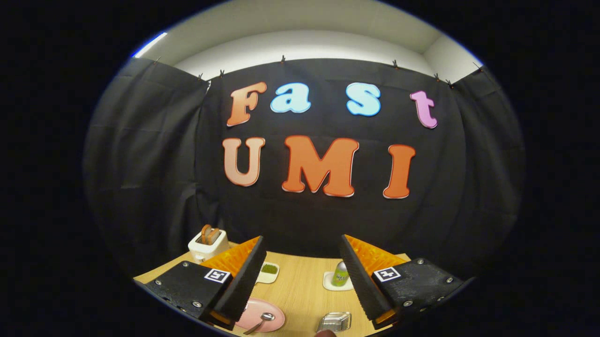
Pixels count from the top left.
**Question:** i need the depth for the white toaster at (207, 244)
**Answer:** 45.6 centimetres

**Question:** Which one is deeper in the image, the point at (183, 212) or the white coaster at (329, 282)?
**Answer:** the point at (183, 212)

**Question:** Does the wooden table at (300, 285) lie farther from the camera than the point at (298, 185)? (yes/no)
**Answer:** no

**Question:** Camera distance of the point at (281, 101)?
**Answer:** 72.8 centimetres

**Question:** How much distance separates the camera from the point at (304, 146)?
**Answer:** 72.5 centimetres

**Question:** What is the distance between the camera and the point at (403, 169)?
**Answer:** 64.0 centimetres

